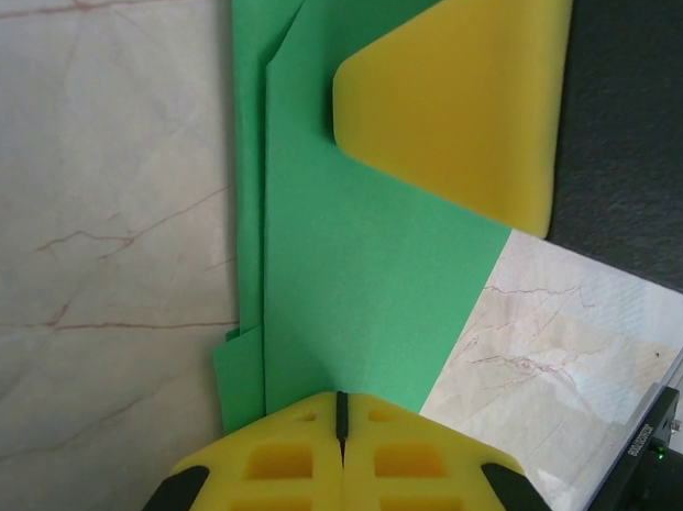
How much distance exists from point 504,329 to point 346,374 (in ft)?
0.247

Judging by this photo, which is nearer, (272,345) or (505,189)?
(505,189)

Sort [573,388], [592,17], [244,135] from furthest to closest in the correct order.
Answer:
[573,388], [244,135], [592,17]

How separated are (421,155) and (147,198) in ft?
0.129

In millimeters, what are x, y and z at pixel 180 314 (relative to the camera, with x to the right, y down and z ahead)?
(-25, 9, 67)

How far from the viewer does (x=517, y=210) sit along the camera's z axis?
54mm

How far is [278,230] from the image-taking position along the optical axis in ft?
0.243

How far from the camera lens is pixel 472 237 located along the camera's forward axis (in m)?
0.116

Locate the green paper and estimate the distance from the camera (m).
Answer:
(356,265), 0.088 m

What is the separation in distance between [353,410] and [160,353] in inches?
1.42

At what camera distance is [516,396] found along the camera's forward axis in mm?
165

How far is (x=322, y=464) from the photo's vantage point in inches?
2.47

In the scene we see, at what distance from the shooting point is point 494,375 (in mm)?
147

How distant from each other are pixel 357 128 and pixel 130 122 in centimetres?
3.4

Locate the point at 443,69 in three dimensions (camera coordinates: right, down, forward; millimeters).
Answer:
(13, -25, 57)

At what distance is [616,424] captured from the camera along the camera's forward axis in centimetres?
29.3

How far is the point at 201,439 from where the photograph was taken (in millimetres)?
74

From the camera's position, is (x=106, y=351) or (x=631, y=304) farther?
(x=631, y=304)
